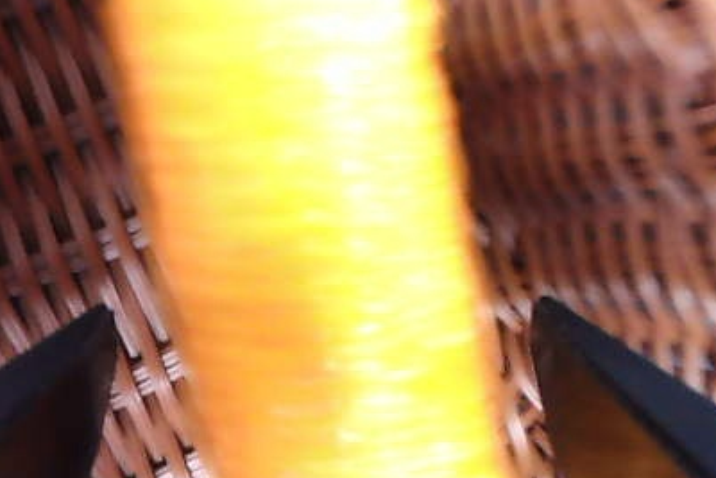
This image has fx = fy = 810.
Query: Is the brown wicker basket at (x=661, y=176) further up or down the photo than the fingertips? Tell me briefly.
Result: In the photo, the brown wicker basket at (x=661, y=176) appears further up.
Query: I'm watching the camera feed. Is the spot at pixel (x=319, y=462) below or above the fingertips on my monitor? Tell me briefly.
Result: In the picture, the spot at pixel (x=319, y=462) is below the fingertips.
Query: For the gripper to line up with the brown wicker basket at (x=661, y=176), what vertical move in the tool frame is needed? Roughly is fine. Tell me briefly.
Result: A correction of 2 centimetres up.
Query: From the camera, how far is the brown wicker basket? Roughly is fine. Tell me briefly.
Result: 12 centimetres from the camera.
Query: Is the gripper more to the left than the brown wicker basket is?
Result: Yes.
